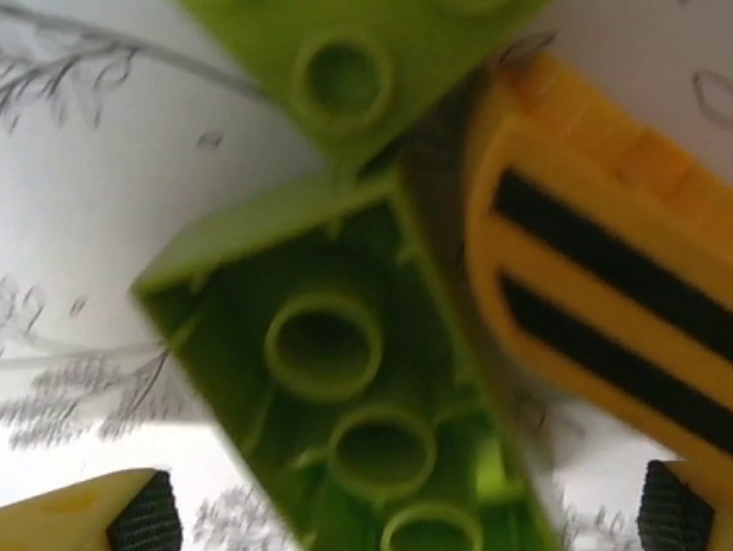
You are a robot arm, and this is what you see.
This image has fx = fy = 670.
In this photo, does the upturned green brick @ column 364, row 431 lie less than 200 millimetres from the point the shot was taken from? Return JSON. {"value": true}
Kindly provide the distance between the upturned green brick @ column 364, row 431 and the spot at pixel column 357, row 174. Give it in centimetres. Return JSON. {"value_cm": 3.3}
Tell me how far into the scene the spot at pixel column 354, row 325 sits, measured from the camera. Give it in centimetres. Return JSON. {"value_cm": 8.1}
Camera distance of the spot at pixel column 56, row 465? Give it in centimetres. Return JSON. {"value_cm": 11.6}
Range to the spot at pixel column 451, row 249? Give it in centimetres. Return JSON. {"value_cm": 9.0}
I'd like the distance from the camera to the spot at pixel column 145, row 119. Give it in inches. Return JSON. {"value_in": 3.4}
